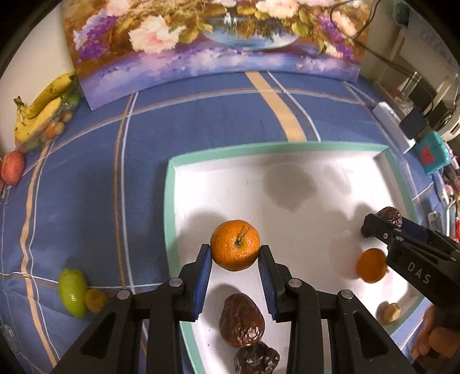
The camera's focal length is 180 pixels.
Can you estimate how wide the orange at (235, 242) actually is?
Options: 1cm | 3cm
3cm
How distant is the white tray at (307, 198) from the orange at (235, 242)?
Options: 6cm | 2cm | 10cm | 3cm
10cm
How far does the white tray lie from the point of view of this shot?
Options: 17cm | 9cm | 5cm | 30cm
17cm
